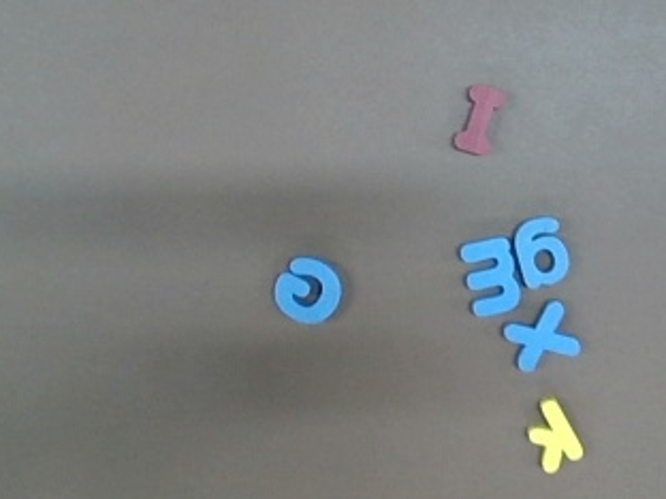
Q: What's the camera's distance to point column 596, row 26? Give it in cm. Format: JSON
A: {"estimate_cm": 37.6}
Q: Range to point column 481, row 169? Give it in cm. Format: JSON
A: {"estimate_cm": 39.3}
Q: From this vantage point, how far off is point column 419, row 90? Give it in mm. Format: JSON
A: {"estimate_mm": 392}
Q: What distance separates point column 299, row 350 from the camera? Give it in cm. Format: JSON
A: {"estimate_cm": 41.8}
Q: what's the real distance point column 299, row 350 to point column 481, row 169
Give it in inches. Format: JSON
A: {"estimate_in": 5.0}
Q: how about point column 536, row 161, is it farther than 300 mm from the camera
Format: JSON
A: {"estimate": true}
